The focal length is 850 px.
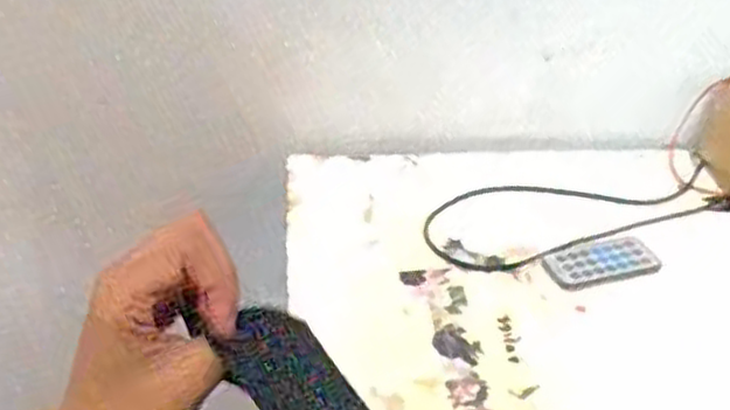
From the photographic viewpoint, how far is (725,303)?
60.0cm

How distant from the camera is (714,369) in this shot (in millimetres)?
552

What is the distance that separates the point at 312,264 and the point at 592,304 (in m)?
0.203

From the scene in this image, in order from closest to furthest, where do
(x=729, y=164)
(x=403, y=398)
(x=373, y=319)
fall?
(x=403, y=398)
(x=373, y=319)
(x=729, y=164)

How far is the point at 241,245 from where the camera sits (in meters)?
0.712

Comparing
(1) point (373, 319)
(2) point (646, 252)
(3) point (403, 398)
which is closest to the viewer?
(3) point (403, 398)

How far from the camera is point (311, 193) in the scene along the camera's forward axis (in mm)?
706

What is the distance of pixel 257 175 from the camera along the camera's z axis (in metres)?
0.677

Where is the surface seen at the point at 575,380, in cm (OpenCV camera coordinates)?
(13.6, 11.3, 54.7)

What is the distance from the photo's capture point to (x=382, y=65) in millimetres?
643

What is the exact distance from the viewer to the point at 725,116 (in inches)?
28.31

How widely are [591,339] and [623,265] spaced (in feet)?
0.276

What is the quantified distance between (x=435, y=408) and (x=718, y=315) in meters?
0.220

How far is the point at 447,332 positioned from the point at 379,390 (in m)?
0.072

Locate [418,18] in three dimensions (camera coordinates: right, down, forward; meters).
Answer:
(0.038, -0.132, 0.599)

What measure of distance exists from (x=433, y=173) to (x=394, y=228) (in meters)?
0.086

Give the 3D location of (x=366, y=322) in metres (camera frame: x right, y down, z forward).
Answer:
(0.001, 0.080, 0.579)

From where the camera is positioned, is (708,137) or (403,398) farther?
(708,137)

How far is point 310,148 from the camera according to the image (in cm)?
72.7

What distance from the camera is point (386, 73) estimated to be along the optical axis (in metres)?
0.655

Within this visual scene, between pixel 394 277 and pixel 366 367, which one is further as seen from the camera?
pixel 394 277

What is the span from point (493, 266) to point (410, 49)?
0.571 ft

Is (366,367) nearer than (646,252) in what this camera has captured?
Yes
